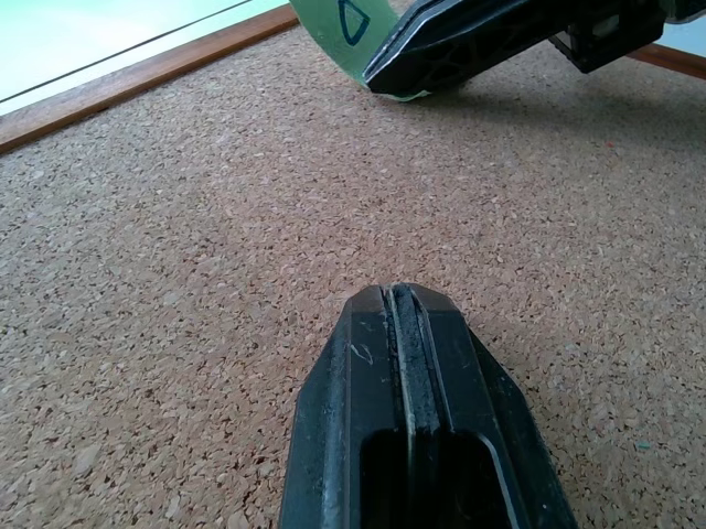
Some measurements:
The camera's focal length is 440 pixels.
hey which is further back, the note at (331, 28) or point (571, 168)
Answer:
The note at (331, 28) is deeper.
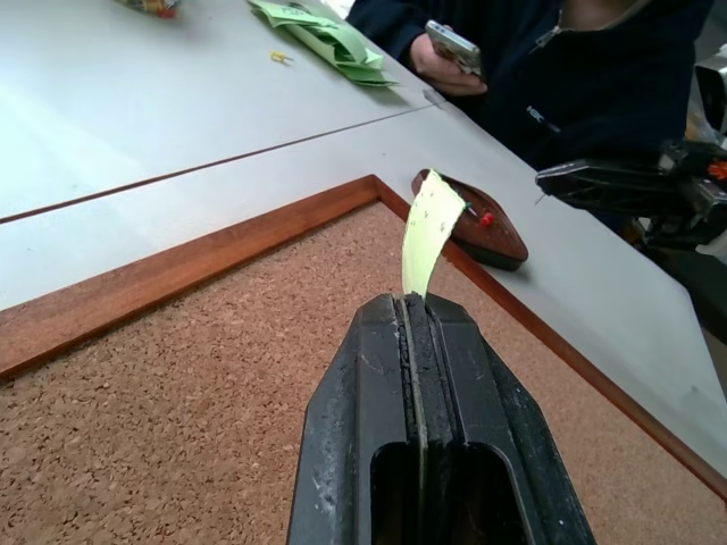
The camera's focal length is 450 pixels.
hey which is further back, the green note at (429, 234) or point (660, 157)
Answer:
Point (660, 157) is deeper.
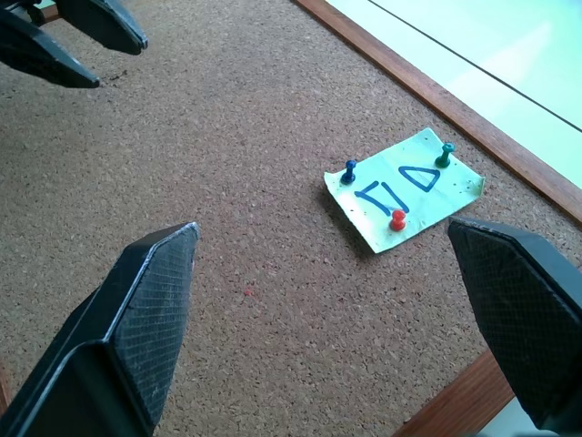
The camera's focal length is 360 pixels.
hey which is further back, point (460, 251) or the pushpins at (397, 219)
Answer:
The pushpins at (397, 219) is deeper.
